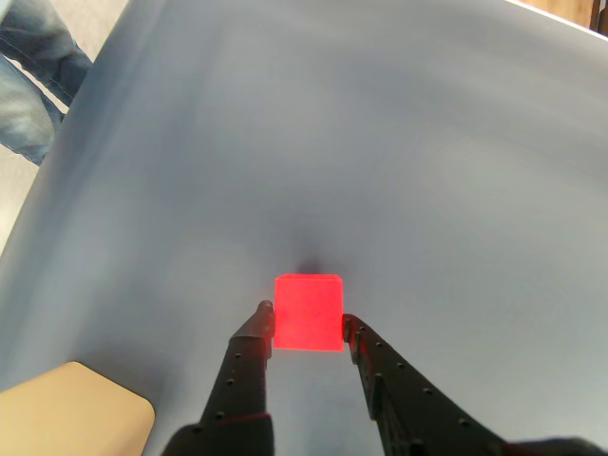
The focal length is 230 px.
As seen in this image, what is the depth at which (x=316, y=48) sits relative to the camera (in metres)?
0.195

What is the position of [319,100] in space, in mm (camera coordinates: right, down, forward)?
(18, -104, 191)

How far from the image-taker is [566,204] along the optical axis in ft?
0.586

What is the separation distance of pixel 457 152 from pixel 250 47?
19.0 cm

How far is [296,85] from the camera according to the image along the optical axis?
0.630 feet

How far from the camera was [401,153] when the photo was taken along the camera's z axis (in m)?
0.185

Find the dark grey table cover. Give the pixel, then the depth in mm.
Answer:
(398, 143), 186 mm

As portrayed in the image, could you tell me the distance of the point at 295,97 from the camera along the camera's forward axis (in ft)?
0.627

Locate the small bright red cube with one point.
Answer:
(309, 312)

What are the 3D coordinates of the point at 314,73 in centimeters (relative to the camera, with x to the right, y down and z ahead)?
(1.5, -12.7, 19.3)

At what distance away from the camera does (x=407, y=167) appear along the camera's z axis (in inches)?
7.25

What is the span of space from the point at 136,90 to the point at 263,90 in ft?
0.348

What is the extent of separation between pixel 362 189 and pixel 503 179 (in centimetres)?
10.9

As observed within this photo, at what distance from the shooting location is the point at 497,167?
182mm

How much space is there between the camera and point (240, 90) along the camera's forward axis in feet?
0.628

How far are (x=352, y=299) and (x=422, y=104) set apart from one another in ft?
0.540
